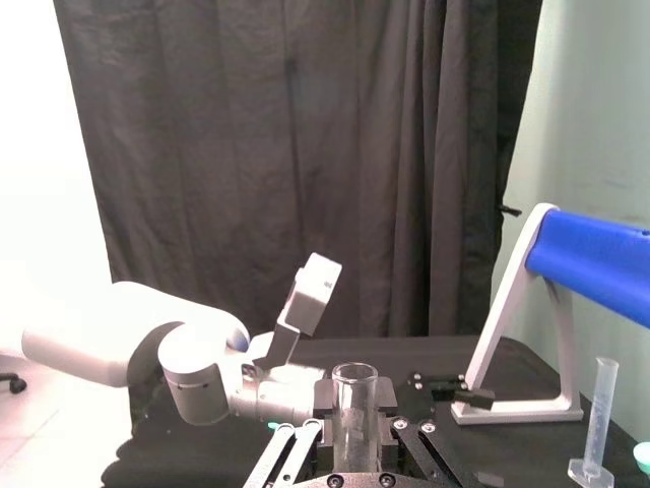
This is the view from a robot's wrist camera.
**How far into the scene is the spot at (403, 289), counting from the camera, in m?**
It's 1.013 meters away.

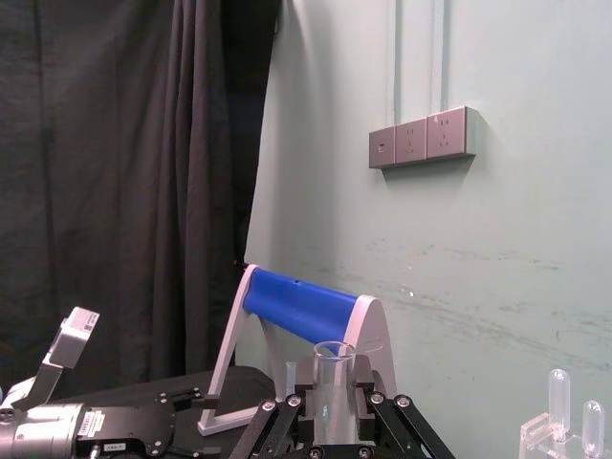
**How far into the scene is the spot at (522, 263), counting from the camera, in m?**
It's 0.639 meters away.

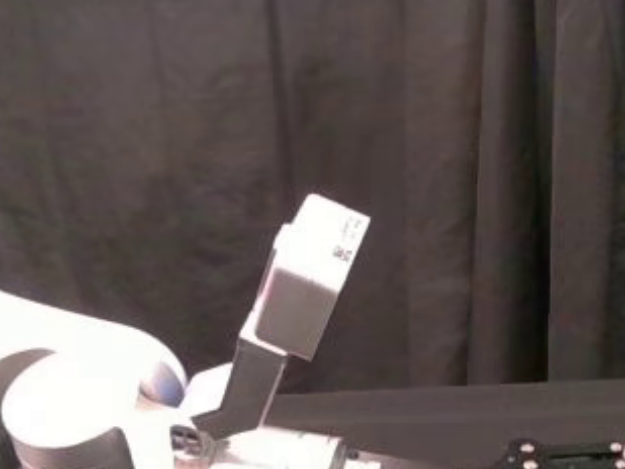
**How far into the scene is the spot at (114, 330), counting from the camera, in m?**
It's 0.407 meters away.

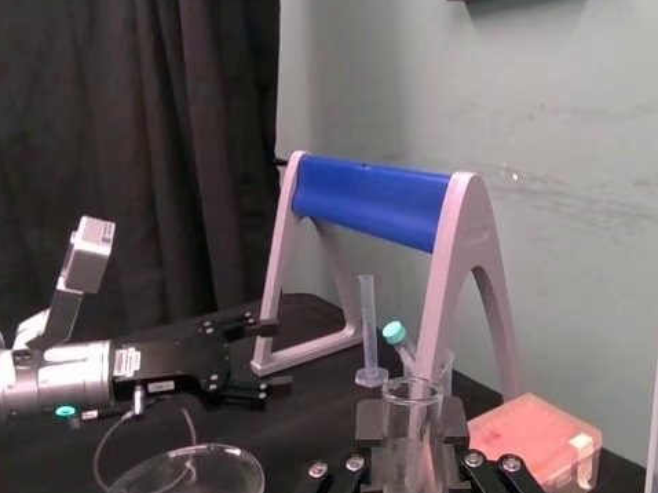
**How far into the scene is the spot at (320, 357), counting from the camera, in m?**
It's 0.738 meters away.

